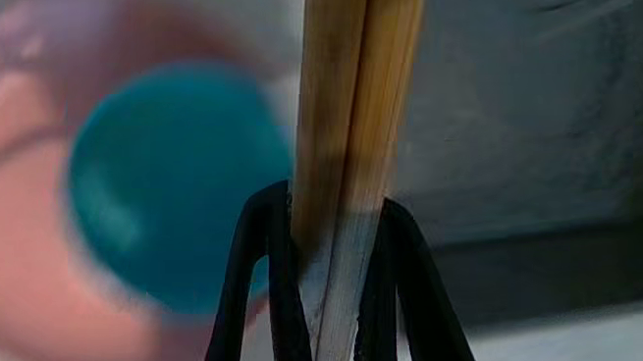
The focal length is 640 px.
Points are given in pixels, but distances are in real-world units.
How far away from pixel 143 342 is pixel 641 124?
1.795 feet

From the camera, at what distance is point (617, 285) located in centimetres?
46.1

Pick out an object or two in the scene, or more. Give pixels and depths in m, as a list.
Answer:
- bowl [168, 178]: 0.289 m

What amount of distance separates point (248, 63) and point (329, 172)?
0.836 feet

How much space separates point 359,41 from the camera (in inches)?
3.63

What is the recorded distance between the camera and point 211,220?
0.292m

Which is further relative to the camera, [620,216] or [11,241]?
[620,216]

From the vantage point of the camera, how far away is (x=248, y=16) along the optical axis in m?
0.353

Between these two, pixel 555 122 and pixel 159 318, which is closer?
pixel 159 318

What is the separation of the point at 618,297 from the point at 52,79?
0.378 meters

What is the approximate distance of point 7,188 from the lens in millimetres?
314

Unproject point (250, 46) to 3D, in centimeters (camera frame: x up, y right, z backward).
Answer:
(7.2, -3.8, -35.3)

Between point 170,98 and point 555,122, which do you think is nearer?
point 170,98

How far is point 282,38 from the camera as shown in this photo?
35.8 centimetres

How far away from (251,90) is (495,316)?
0.224 m

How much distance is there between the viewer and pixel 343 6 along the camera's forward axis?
89 mm

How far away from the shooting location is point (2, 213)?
1.027ft

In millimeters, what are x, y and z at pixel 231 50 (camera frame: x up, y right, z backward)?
(69, -48, -345)
